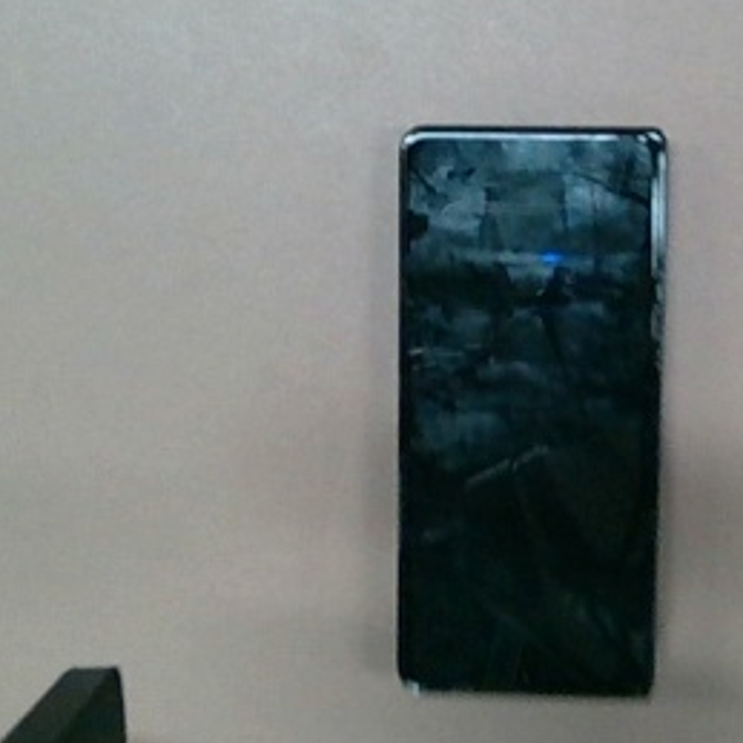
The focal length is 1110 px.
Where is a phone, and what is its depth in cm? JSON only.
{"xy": [532, 225], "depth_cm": 29.3}
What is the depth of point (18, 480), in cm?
31.4
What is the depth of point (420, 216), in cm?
29.3
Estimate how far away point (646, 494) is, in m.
0.30
